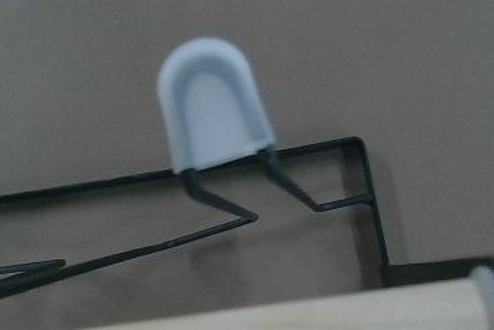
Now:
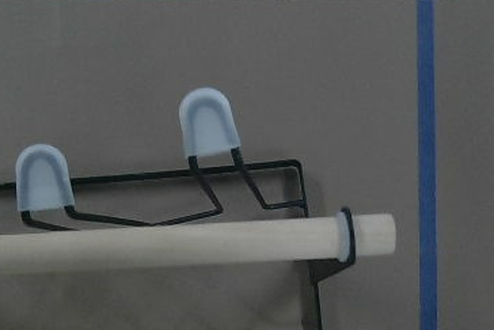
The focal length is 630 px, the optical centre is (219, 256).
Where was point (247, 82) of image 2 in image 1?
[279, 31]
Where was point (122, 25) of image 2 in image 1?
out of view
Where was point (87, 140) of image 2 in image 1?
[64, 130]
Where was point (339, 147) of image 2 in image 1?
[418, 115]
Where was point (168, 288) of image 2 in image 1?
hidden
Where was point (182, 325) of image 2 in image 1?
out of view
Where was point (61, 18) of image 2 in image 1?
out of view
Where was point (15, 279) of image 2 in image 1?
out of view
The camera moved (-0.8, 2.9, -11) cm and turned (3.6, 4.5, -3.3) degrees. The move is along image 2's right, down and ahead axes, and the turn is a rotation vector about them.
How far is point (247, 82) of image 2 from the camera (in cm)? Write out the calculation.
Match in image 1: (279, 31)
Lens distortion: small
With the camera's turn undone = (279, 31) rotated by (-3.6, -4.5, 3.3) degrees = (240, 78)
Shift in x = 240 - 247 = -7 px, too small to triangulate
Estimated depth: about 39.5 cm
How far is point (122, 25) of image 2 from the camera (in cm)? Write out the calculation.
Match in image 1: out of view, so can't triangulate
Estimated depth: about 40.2 cm
